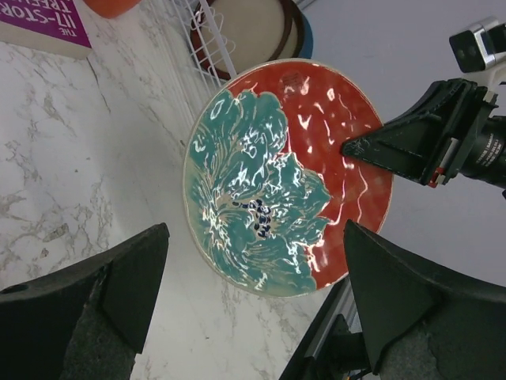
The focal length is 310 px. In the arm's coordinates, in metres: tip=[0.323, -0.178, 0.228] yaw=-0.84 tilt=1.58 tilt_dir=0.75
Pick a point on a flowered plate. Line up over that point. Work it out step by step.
Flowered plate: at (273, 191)
Going straight down, the gripper lands at: (56, 324)
Gap right in the picture ~ 0.079 m
Gap up in the picture ~ 0.101 m
Picture right, in the arm's axes = (cos(yaw), sin(yaw)) = (cos(-0.84), sin(-0.84)) = (0.667, -0.745)
Picture up, in the arm's axes = (-sin(yaw), cos(yaw)) = (0.745, 0.667)
Move = gap right * picture right + gap up * picture up = 0.079 * (0.667, -0.745) + 0.101 * (0.745, 0.667) = (0.128, 0.009) m
Target = tip + move = (0.323, -0.178) + (0.128, 0.009) = (0.451, -0.169) m
Length of the move = sqrt(0.128**2 + 0.009**2) = 0.128 m
Already lined up (within 0.02 m)? 0.128 >= 0.02, so no
